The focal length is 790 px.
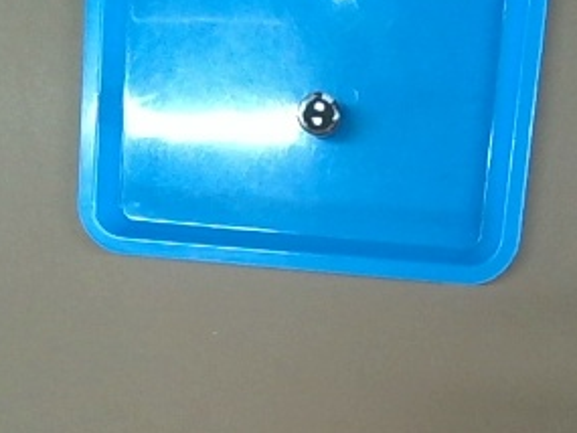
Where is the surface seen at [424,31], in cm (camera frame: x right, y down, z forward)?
(10.3, -13.9, 60.4)

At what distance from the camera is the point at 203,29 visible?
0.622 meters

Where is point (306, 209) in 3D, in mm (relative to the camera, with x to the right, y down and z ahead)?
(15, -5, 618)

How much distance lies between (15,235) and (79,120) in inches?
4.19

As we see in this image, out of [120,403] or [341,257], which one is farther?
[120,403]

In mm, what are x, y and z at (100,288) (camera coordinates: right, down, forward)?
(-150, 59, 639)

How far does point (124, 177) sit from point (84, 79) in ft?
0.255

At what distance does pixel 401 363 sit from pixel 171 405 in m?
0.191

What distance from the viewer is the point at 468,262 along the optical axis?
1.907ft

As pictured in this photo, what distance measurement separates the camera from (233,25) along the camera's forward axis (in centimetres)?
61.9

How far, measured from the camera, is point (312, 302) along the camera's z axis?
0.621 meters

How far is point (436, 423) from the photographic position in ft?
2.012

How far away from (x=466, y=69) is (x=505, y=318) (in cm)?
19.4

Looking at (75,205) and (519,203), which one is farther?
(75,205)

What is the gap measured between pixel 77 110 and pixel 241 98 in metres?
0.130

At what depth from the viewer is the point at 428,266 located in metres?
0.583

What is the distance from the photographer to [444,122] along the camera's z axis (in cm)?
60.4

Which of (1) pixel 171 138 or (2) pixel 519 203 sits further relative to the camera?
(1) pixel 171 138

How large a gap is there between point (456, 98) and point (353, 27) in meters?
0.095

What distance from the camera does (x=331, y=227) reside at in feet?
2.023

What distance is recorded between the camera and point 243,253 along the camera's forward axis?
1.962 feet
